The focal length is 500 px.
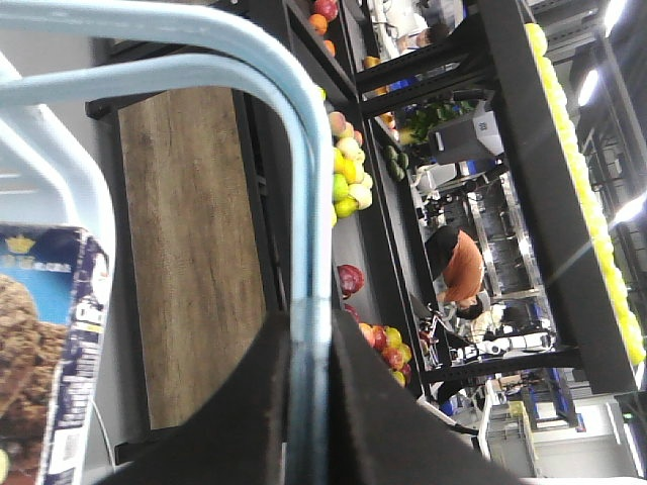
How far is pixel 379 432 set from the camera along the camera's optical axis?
2.80 inches

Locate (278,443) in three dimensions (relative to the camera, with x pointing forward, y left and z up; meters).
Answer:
(0.069, 0.005, -0.031)

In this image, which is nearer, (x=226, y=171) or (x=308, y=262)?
(x=308, y=262)

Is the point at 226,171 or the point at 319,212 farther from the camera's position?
the point at 226,171

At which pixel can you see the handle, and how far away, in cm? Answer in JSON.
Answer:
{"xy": [304, 192], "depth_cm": 11.3}

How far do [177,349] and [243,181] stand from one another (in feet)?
1.59

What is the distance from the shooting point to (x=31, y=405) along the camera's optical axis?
205mm

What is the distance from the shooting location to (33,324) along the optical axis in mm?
215

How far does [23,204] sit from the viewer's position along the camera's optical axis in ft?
0.76

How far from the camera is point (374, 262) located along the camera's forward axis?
72.74 inches

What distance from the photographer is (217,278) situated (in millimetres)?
1340

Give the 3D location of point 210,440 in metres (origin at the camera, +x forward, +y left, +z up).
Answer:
(0.067, 0.013, -0.029)

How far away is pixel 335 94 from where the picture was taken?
182.4 centimetres

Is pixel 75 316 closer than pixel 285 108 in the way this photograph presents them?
No

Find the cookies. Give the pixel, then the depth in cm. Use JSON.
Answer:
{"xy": [47, 350], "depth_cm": 21.2}

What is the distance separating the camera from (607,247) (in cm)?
129.1

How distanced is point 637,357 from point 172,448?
146.9 cm

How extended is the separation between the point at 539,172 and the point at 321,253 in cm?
139.9

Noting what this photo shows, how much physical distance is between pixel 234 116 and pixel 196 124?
122 millimetres
